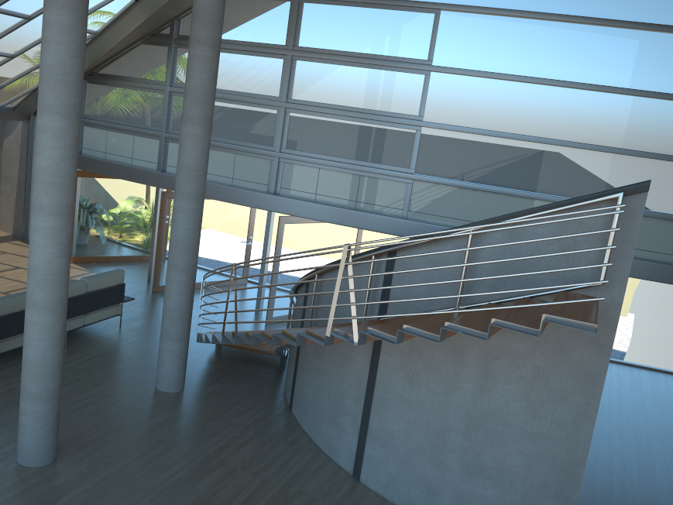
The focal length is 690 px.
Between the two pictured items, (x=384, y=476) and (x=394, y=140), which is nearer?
(x=384, y=476)

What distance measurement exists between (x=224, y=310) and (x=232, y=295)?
1.06 m

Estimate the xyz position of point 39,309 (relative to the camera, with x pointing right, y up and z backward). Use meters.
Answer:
(-2.81, -0.54, -6.43)

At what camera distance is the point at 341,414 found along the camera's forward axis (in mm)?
7673

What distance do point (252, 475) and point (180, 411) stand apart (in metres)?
1.63

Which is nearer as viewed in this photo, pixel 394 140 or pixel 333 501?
pixel 333 501

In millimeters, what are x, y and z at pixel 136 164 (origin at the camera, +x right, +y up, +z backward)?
(-4005, 1762, -13627)

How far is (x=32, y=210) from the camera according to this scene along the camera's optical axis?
6.31m

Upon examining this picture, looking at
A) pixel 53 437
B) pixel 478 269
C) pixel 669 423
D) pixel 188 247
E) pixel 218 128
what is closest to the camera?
pixel 478 269

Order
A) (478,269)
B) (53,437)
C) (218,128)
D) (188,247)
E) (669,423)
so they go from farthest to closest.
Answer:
(218,128) > (669,423) > (188,247) > (53,437) > (478,269)

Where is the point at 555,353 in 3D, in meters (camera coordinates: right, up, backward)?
(1.91, -0.88, -6.07)

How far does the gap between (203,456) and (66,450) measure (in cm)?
143

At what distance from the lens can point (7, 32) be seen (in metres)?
10.9

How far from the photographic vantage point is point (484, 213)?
37.1 ft

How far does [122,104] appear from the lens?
44.8ft

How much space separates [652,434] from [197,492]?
21.8 feet

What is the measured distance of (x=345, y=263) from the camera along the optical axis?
5.65 metres

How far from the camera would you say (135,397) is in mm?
8600

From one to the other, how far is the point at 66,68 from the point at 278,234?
6.16m

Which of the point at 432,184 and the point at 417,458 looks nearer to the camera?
the point at 417,458

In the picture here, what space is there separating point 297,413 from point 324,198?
178 inches

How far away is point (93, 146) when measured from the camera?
14.2m

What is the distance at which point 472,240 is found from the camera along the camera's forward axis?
6.25 meters
